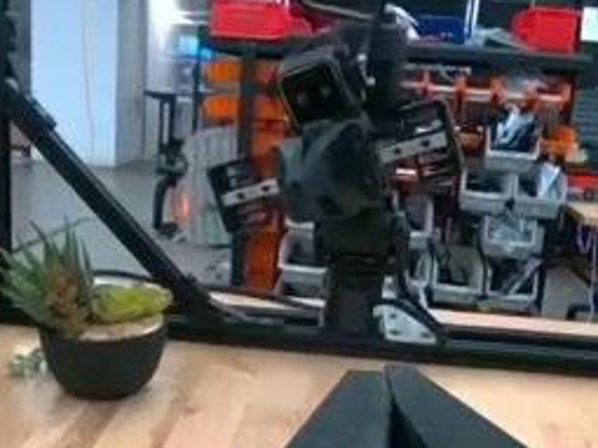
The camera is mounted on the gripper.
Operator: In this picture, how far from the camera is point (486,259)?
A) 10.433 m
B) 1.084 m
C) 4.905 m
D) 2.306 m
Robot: D
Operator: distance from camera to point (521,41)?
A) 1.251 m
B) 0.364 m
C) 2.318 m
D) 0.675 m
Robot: C
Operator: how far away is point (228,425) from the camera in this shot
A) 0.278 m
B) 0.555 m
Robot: B
